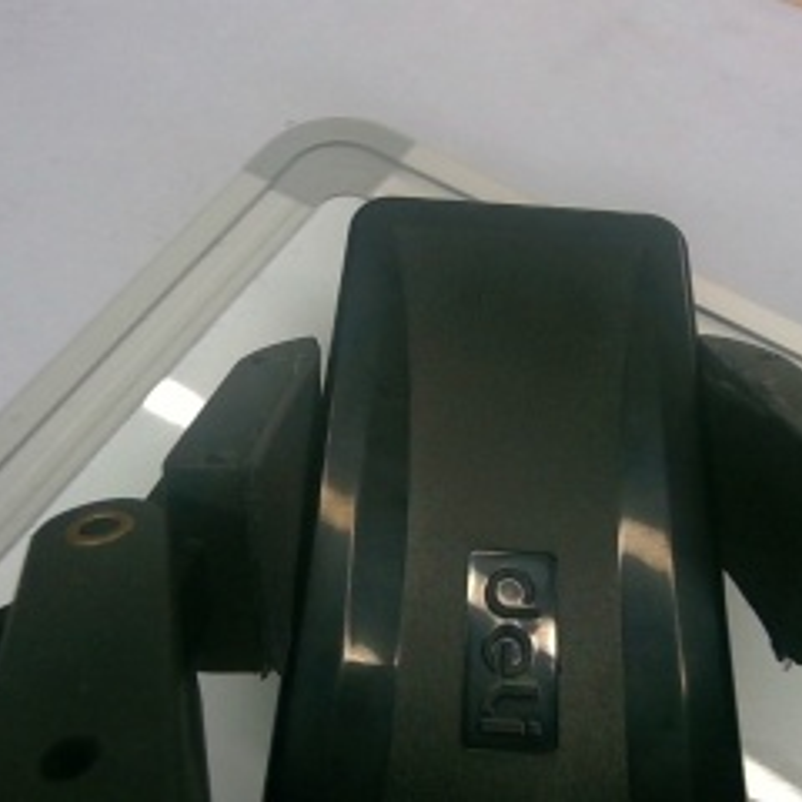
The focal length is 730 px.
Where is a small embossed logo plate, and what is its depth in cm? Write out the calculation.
Location: (509, 646)
Edges: (509, 553), (509, 750)
Size in the image = 750 - 553 = 197 px
Actual size ≈ 1.9 cm
Distance from the camera = focal length * actual size / size in the image = 730 * 1.9 / 197 = 7.0 cm
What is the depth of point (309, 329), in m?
0.135
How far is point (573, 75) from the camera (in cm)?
18.2
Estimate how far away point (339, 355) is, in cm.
8.9
